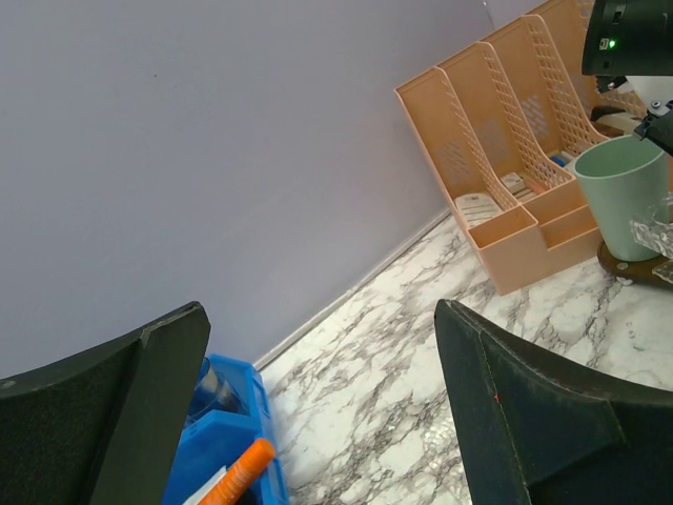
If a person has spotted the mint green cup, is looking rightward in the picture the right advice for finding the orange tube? No.
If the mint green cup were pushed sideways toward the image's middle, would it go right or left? Left.
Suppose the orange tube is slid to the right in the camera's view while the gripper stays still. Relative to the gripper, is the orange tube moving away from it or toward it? Toward it.
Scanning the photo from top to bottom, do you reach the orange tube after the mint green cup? Yes.
